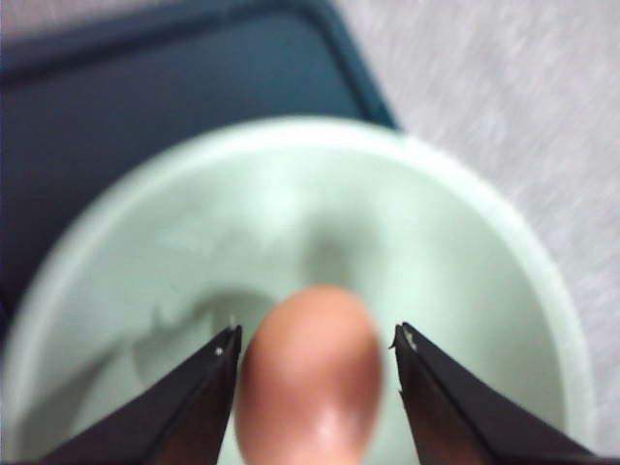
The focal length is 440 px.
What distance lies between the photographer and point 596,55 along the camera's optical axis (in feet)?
0.821

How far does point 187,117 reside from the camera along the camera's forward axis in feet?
0.554

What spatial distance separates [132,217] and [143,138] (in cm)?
6.9

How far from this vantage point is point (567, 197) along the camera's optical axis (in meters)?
0.221

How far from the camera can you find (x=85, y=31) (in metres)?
0.162

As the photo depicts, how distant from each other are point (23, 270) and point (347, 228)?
0.349 feet

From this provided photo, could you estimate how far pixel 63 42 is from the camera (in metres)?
0.158

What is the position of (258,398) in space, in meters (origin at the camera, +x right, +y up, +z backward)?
(-0.014, -0.037, -0.098)

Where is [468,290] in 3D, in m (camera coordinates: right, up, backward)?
(0.048, -0.019, -0.146)

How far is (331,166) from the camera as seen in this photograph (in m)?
0.130

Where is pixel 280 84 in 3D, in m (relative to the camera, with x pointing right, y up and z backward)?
(-0.018, 0.061, -0.183)

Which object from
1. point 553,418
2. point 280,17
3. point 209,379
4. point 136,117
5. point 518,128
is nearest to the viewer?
point 209,379

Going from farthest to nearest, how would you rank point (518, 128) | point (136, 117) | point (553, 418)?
1. point (518, 128)
2. point (136, 117)
3. point (553, 418)

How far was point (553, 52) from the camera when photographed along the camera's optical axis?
0.240 meters

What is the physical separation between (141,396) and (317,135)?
75mm

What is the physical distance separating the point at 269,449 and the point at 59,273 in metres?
0.059

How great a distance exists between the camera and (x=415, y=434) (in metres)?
0.108

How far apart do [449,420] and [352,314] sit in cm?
3.1

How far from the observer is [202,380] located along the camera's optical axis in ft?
0.307

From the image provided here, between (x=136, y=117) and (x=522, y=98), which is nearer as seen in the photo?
(x=136, y=117)

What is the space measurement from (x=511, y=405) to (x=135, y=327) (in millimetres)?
107

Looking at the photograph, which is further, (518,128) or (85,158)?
(518,128)

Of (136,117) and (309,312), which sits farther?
(136,117)
